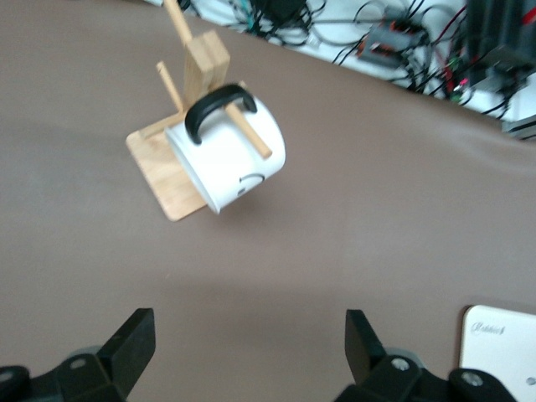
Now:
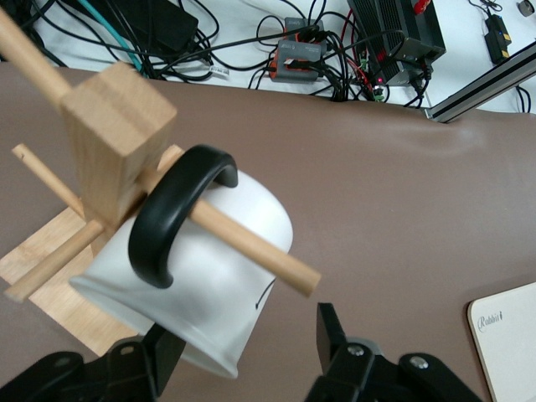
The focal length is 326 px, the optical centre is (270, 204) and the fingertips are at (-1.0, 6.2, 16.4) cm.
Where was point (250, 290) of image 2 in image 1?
[240, 165]
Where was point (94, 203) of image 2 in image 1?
[188, 99]
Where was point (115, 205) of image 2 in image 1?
[196, 99]
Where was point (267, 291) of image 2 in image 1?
[254, 178]
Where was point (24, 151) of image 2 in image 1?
[162, 66]
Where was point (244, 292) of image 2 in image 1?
[235, 164]
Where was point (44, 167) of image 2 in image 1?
[171, 79]
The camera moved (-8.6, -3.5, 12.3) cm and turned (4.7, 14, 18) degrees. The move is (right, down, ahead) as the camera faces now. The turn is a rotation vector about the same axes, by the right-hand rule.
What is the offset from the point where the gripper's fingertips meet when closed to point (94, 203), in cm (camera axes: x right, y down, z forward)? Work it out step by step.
In image 1: (188, 99)
Lens distortion: small
With the camera's turn undone = (188, 99) rotated by (-4.7, -14, -18) degrees = (72, 164)
Shift in y = 164 − 203 = -39 px
Pixels from centre = 164 − 204 = -40 px
Depth = (focal length × move down − pixels from centre × move ahead) ÷ shift = (326 × (-3.5) − (-40) × 12.3) ÷ (-39) = (-1141 − (-492)) ÷ (-39) = -649 ÷ (-39) = 16.6 cm
Right of the camera = (x − centre x) × depth ÷ focal length = (94 − 270) × 16.6 ÷ 326 = -9.0 cm
Down from the camera = (y − centre y) × depth ÷ focal length = (203 − 204) × 16.6 ÷ 326 = -0.1 cm
From the fingertips = (right, down, depth) − fingertips = (-9.0, -0.1, 16.6) − (-1.0, 6.2, 16.4) = (-8.0, -6.3, 0.2) cm
If I closed now, would that point be between the fingertips? no
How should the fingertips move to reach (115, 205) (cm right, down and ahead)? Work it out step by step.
In image 1: (196, 99)
Lens distortion: small
With the camera's turn undone = (196, 99) rotated by (-4.7, -14, -18) degrees = (81, 161)
Shift in y = 161 − 205 = -44 px
Pixels from centre = 161 − 204 = -43 px
Depth = (focal length × move down − pixels from centre × move ahead) ÷ shift = (326 × (-3.5) − (-43) × 12.3) ÷ (-44) = (-1141 − (-528.9)) ÷ (-44) = -612.1 ÷ (-44) = 13.9 cm
Right of the camera = (x − centre x) × depth ÷ focal length = (115 − 270) × 13.9 ÷ 326 = -6.6 cm
Down from the camera = (y − centre y) × depth ÷ focal length = (205 − 204) × 13.9 ÷ 326 = 0.0 cm
From the fingertips = (right, down, depth) − fingertips = (-6.6, 0.0, 13.9) − (-1.0, 6.2, 16.4) = (-5.6, -6.2, -2.5) cm
If I closed now, would that point be between the fingertips? no
